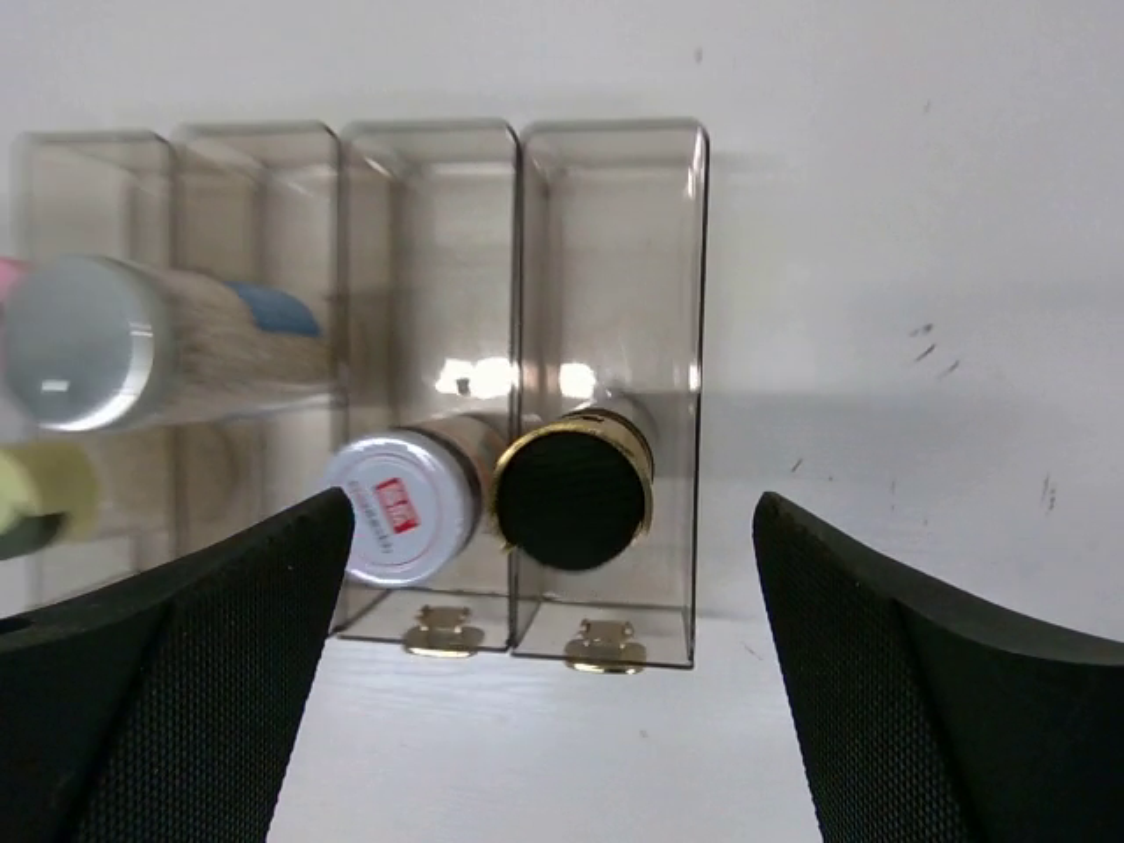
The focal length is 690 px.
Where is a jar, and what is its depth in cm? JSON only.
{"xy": [115, 343], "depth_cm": 21.7}
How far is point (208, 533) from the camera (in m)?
0.369
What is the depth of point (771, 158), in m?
0.332
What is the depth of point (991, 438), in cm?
32.8
